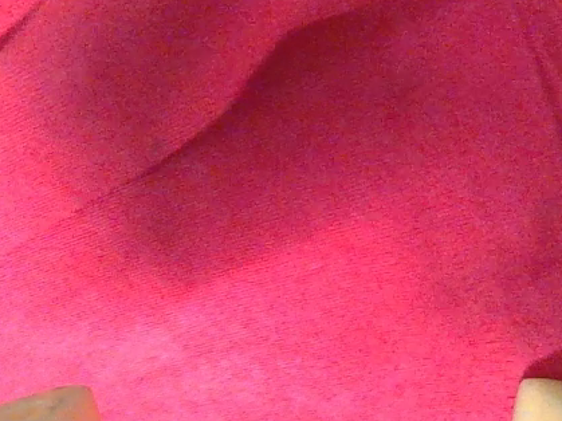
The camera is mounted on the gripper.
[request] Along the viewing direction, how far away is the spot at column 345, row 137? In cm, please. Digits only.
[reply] 8.9
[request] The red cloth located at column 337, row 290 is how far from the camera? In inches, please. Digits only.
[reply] 3.9
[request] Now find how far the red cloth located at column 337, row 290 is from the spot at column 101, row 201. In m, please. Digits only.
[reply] 0.049
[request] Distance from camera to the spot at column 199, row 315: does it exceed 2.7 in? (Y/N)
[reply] Y
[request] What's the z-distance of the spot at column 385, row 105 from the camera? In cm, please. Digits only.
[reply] 8.6
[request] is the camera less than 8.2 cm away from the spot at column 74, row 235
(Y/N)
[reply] N
